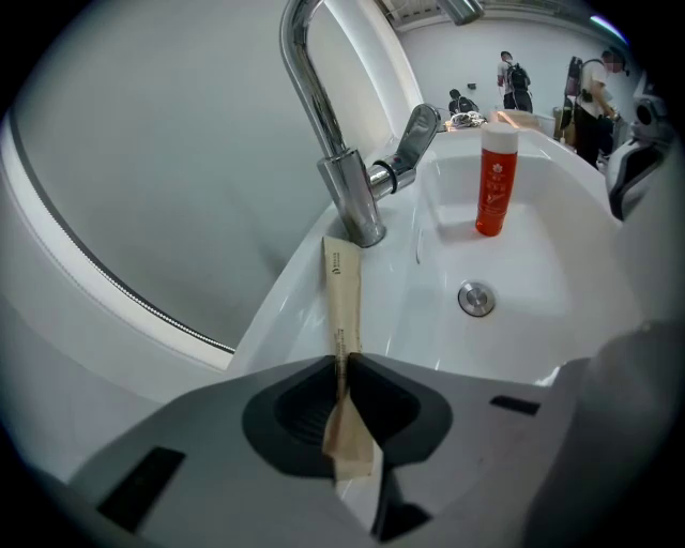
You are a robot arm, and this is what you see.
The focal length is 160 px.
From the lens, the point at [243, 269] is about 24.3 centimeters away.
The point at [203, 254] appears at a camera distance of 19.1 centimeters.
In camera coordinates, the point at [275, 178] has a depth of 27.5 centimeters.
